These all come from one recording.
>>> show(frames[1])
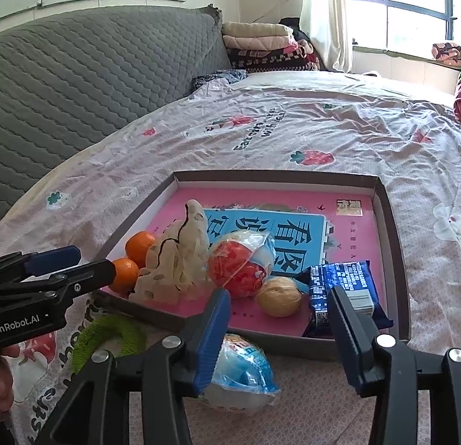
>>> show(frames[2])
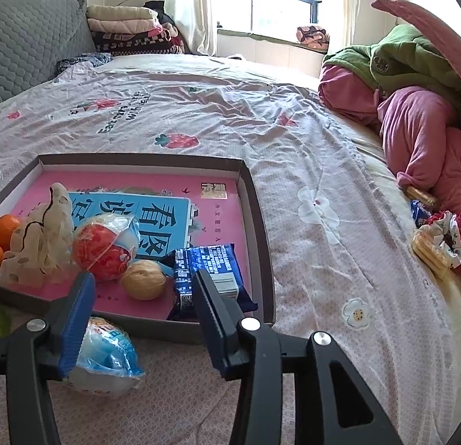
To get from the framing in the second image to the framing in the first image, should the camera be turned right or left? left
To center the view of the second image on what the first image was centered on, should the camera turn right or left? left
